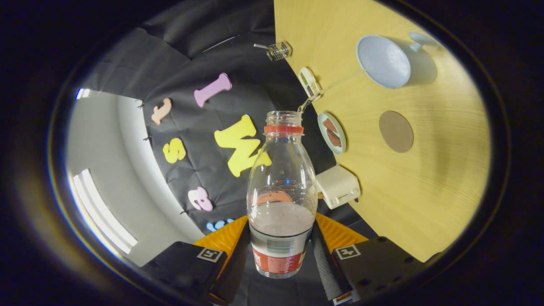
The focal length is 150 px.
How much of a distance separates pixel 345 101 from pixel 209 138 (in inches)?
33.71

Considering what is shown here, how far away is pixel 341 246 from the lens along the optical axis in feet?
0.23

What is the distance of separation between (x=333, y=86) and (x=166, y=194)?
237.8cm

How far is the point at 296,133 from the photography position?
0.345 ft

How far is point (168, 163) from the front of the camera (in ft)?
3.56

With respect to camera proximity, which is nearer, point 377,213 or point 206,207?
point 377,213

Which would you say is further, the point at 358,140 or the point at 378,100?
the point at 358,140

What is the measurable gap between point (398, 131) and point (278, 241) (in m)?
0.33

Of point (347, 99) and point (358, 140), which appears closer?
point (347, 99)

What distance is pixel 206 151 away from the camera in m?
0.96

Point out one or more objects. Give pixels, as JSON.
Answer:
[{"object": "clear plastic bottle", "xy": [283, 191]}]

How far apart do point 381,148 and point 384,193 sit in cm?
19.7

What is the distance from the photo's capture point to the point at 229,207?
1.01 metres

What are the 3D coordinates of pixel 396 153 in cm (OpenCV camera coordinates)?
(30.0, -0.2, 25.6)

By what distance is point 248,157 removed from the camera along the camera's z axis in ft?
2.94

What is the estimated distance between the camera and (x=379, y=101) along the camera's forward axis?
245mm

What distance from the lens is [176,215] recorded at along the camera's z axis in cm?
174.1

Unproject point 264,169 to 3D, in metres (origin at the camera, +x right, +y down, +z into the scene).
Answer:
(-0.006, 0.013, 0.102)
